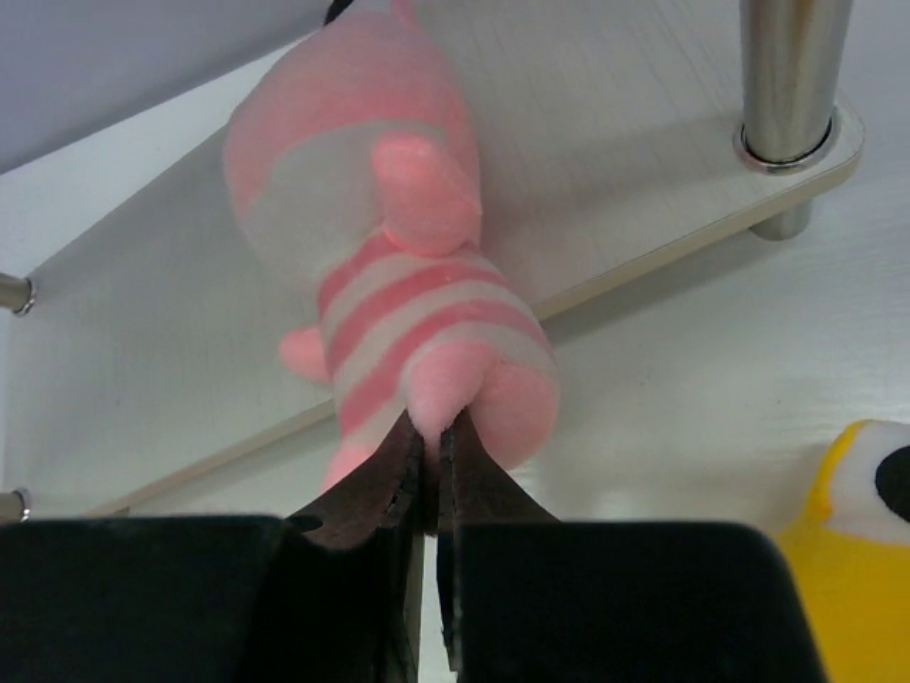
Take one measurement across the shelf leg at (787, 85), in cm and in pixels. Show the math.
Real size ≈ 2.7 cm
Opposite edges: (743, 84), (836, 88)
Apparent size = √((836 − 743)² + (88 − 84)²) = 93 px
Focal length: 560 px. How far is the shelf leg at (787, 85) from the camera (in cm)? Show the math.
Depth = focal length × real size / apparent size = 560 × 2.7 / 93 = 16.3 cm
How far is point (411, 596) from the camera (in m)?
0.074
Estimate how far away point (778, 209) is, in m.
0.198
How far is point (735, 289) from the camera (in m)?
0.249
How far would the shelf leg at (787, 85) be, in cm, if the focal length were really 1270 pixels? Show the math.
Depth = focal length × real size / apparent size = 1270 × 2.7 / 93 = 36.9 cm
